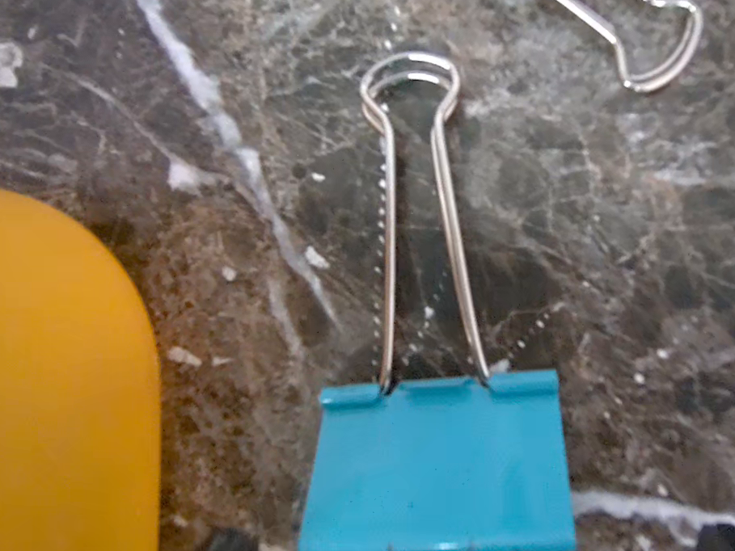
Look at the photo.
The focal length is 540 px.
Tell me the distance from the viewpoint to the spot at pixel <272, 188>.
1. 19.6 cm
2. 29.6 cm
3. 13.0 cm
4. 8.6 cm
3.
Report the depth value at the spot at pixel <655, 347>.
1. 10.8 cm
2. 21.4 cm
1.
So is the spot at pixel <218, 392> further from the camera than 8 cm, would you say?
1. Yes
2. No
1.
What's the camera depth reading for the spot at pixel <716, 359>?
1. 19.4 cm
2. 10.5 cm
2.
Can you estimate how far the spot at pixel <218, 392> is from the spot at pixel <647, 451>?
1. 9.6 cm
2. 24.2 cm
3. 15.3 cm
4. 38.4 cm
1.
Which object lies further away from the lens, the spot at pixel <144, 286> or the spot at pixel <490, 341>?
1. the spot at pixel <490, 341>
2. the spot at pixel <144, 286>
2.
